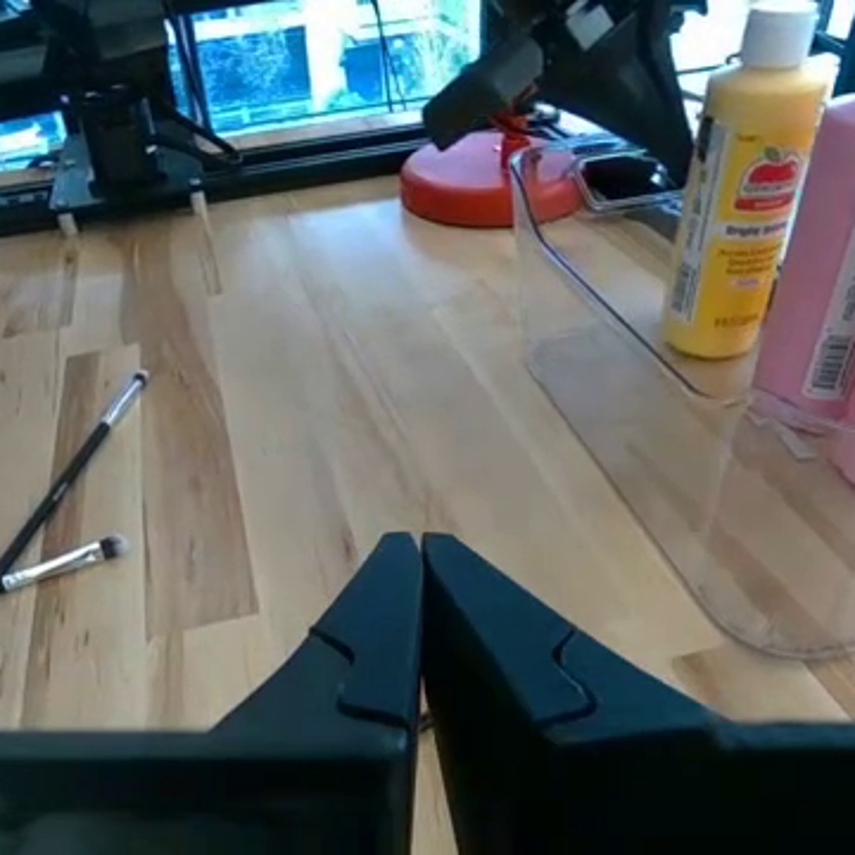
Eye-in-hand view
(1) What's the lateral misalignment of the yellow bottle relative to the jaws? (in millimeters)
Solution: right: 162
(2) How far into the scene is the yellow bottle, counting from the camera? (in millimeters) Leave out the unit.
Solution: 323
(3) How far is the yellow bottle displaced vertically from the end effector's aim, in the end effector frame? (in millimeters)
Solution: up: 74
